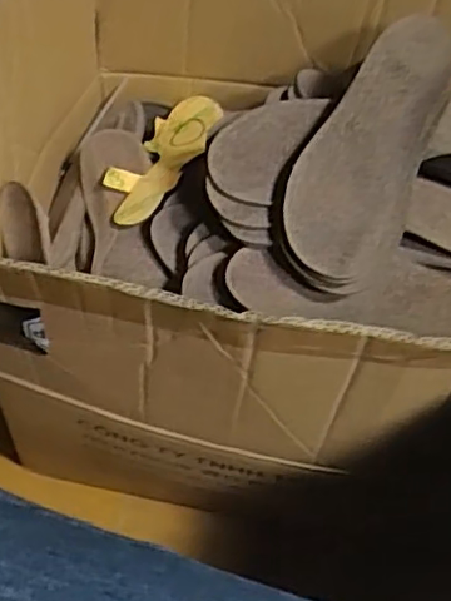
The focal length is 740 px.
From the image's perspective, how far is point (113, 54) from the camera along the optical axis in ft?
2.55

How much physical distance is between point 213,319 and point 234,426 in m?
0.14

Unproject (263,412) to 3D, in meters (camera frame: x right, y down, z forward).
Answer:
(0.026, 0.075, 0.495)

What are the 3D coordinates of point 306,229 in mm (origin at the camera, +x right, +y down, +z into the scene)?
(61, -53, 559)

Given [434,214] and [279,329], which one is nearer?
[279,329]

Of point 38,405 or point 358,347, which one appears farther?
point 38,405

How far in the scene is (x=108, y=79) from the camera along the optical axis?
2.613 feet

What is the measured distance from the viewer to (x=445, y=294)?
577 mm

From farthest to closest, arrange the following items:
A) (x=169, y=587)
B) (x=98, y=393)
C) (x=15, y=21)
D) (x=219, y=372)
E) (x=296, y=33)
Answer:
(x=296, y=33), (x=15, y=21), (x=98, y=393), (x=219, y=372), (x=169, y=587)

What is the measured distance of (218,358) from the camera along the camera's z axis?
0.45 m

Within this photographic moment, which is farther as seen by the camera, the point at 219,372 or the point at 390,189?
the point at 390,189

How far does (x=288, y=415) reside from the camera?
1.607ft

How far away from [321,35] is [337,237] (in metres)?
0.28

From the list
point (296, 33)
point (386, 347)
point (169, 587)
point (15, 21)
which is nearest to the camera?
point (169, 587)

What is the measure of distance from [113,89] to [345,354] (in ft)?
1.65

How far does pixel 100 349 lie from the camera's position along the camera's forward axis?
0.48m

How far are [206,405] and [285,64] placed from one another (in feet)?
1.37

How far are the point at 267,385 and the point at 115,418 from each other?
0.16 m

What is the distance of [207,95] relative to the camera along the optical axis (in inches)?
31.78

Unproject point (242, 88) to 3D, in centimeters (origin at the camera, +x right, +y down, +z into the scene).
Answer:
(1.8, -22.8, 79.7)

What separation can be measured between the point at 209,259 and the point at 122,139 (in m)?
0.20

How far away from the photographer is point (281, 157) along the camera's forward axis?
603 millimetres

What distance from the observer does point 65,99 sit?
745 mm
